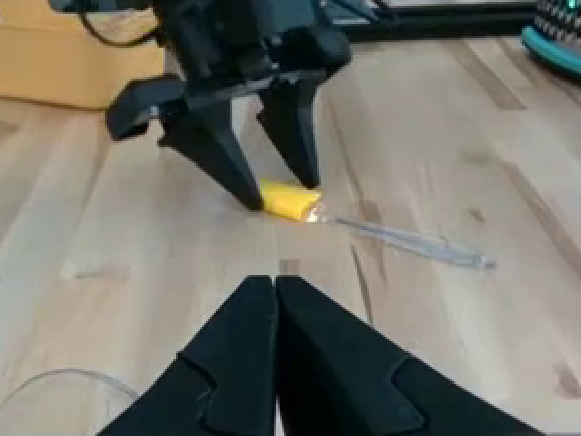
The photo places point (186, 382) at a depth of 6.9 cm.
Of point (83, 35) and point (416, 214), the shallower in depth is point (416, 214).
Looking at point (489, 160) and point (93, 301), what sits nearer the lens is point (93, 301).
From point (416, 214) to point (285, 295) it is 33.9 cm.
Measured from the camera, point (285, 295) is 9.8 cm away.
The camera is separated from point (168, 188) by 46.1 cm.
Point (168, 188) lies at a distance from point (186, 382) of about 40.1 cm.
